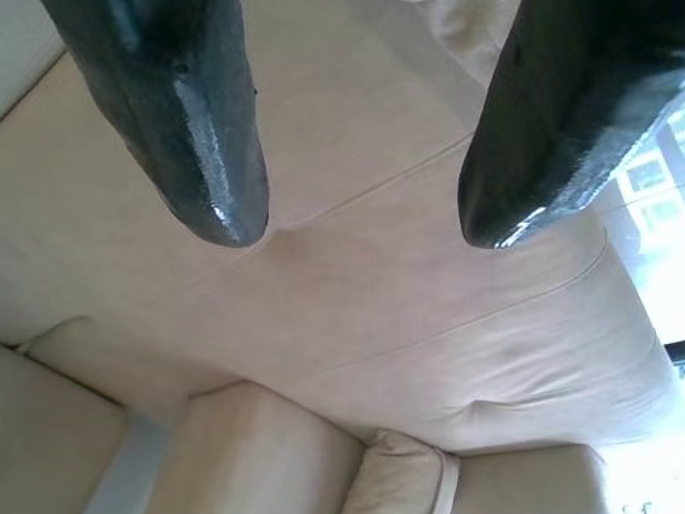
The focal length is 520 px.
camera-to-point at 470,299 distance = 28.3 inches
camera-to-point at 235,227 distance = 3.4 inches
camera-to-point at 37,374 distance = 37.2 inches
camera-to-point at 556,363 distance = 33.1 inches
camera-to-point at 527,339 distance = 31.4 inches
